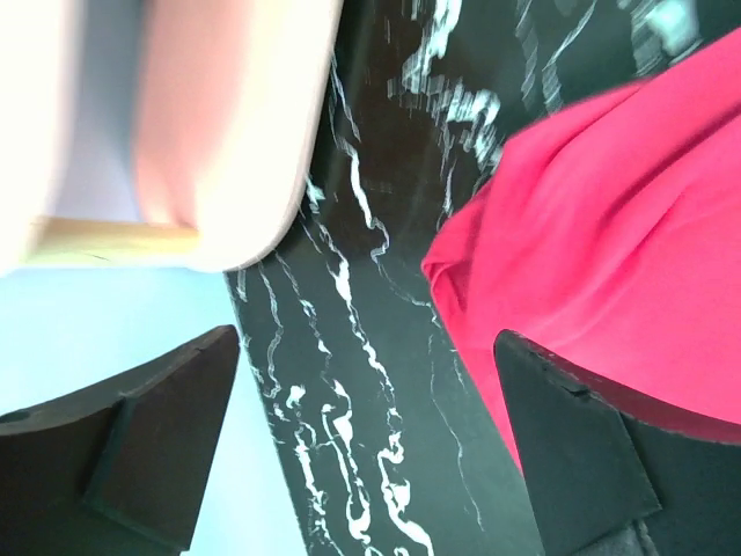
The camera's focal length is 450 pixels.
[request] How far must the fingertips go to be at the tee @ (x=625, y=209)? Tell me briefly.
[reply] 177 mm away.
